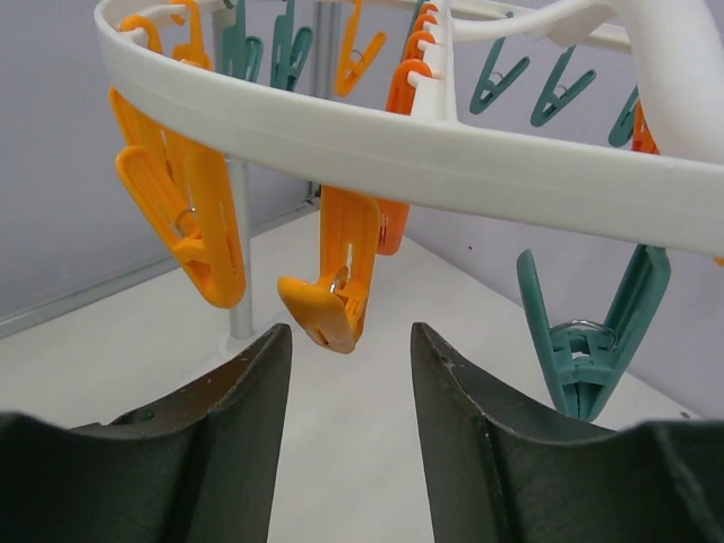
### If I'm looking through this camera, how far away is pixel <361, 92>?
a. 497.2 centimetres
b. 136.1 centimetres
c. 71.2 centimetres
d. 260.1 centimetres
c. 71.2 centimetres

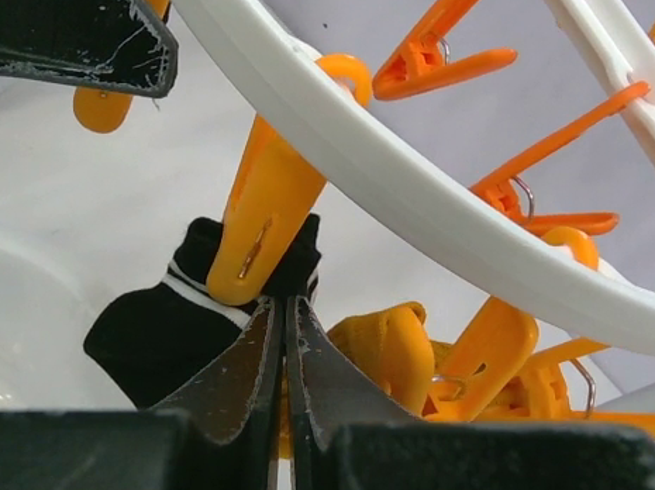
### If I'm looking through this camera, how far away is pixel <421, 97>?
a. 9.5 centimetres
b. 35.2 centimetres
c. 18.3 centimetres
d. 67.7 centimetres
d. 67.7 centimetres

